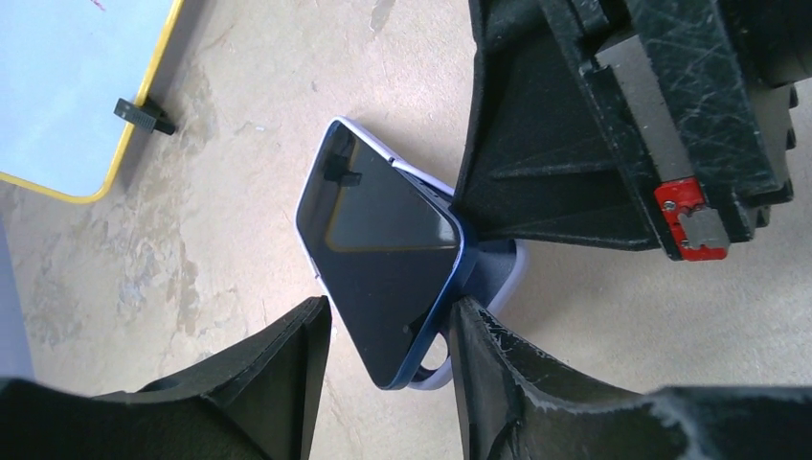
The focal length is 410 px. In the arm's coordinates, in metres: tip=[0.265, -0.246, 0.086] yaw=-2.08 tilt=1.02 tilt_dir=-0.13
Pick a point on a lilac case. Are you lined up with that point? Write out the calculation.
Lilac case: at (511, 273)
Where the gripper would land if lowered straight down: (398, 302)
Gap right in the picture ≈ 0.039 m
Gap up in the picture ≈ 0.010 m
Picture right, in the arm's axes = (cos(yaw), sin(yaw)) = (cos(-2.08), sin(-2.08)) = (-0.487, -0.873)
Picture up, in the arm's axes = (-sin(yaw), cos(yaw)) = (0.873, -0.487)
Move = gap right × picture right + gap up × picture up = 0.039 × (-0.487, -0.873) + 0.010 × (0.873, -0.487) = (-0.010, -0.039) m
Goal = tip + move = (0.265, -0.246) + (-0.010, -0.039) = (0.255, -0.285) m
Length of the move = √((-0.010)² + (-0.039)²) = 0.040 m
Lined up (within 0.02 m)? 0.040 ≥ 0.02, so no
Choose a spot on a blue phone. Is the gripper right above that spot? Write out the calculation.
Blue phone: at (383, 249)
Where the gripper would land if lowered straight down: (398, 302)
Gap right in the picture ≈ -0.013 m
Gap up in the picture ≈ 0.020 m
Picture right, in the arm's axes = (cos(yaw), sin(yaw)) = (cos(-2.08), sin(-2.08)) = (-0.487, -0.873)
Picture up, in the arm's axes = (-sin(yaw), cos(yaw)) = (0.873, -0.487)
Move = gap right × picture right + gap up × picture up = -0.013 × (-0.487, -0.873) + 0.020 × (0.873, -0.487) = (0.024, 0.002) m
Goal = tip + move = (0.265, -0.246) + (0.024, 0.002) = (0.289, -0.244) m
Length of the move = √(0.024² + 0.002²) = 0.024 m
Lined up (within 0.02 m)? 0.024 ≥ 0.02, so no
